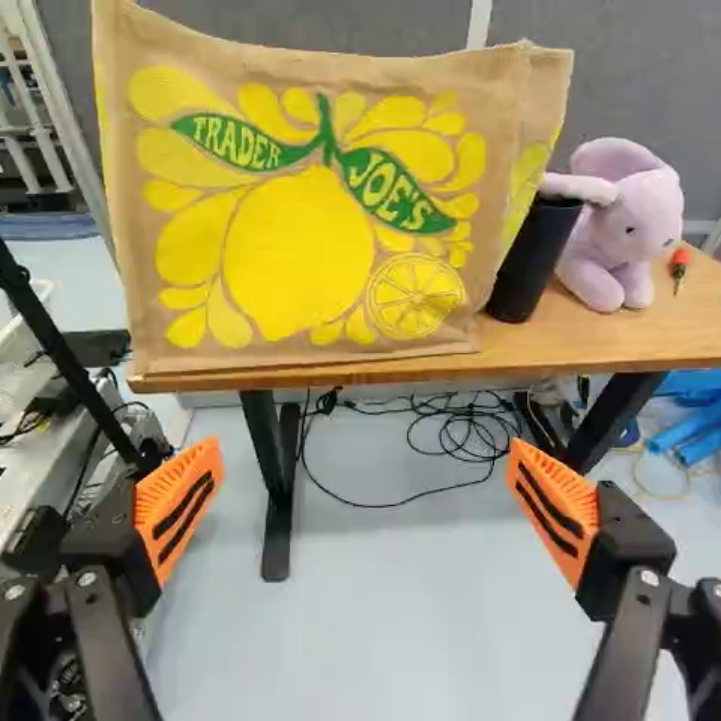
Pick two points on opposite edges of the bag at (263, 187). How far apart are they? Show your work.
Real size ≈ 42.8 cm
Edges: (107, 187), (535, 187)
Apparent size = 535 - 107 = 428 px
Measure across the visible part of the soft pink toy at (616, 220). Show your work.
Real size ≈ 26.9 cm
Edges: (601, 139), (634, 308)
Apparent size = √((634 - 601)² + (308 - 139)²) = 172 px
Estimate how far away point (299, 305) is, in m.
0.43
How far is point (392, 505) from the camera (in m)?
1.04
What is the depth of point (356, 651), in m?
0.78
